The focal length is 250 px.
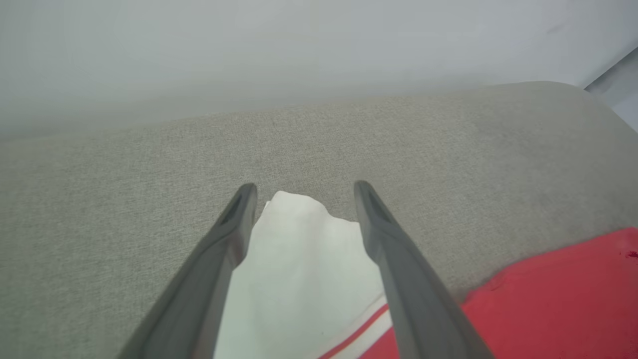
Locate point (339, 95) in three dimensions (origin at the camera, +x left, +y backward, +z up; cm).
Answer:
(-4.6, -49.2, 15.2)

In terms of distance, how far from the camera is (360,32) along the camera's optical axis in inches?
15.37

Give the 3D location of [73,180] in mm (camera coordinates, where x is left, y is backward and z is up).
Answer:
(209, -202, -8)

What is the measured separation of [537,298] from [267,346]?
0.708ft

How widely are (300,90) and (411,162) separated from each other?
27.6 centimetres

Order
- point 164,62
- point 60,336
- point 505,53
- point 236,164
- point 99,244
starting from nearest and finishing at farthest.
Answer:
point 60,336, point 99,244, point 236,164, point 164,62, point 505,53

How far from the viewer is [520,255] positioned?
8.35 inches

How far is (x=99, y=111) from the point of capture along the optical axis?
0.376 m

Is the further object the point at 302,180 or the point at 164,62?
the point at 164,62

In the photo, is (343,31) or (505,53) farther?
(505,53)

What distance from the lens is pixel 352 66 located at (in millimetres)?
441

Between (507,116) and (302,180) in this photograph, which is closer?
(302,180)

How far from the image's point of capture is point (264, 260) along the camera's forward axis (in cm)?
17.9

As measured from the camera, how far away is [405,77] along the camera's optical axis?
1.643 ft

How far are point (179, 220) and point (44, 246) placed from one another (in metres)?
0.095

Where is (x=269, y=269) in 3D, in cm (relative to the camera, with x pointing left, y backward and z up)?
(3.4, -17.6, -7.1)

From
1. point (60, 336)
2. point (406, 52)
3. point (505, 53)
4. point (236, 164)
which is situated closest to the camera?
point (60, 336)

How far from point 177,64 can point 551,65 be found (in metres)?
0.853

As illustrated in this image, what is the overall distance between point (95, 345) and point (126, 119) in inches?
14.65

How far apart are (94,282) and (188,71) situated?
12.14 inches

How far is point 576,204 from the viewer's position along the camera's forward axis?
0.257 metres

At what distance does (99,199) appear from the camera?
0.639 ft

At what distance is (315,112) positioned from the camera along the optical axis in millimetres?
290
